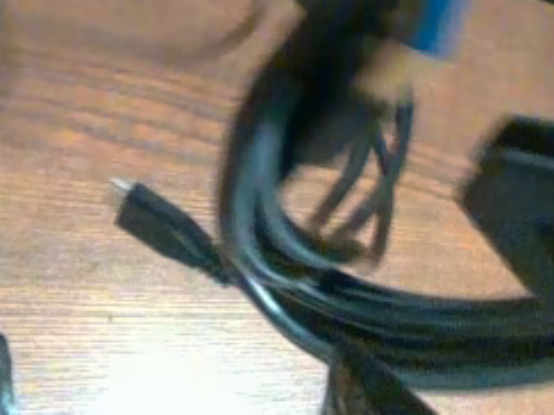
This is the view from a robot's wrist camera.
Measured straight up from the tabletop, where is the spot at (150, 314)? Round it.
~0 cm.
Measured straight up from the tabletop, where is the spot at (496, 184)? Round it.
~19 cm.
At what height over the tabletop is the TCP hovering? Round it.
~19 cm.
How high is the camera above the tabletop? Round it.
~26 cm.
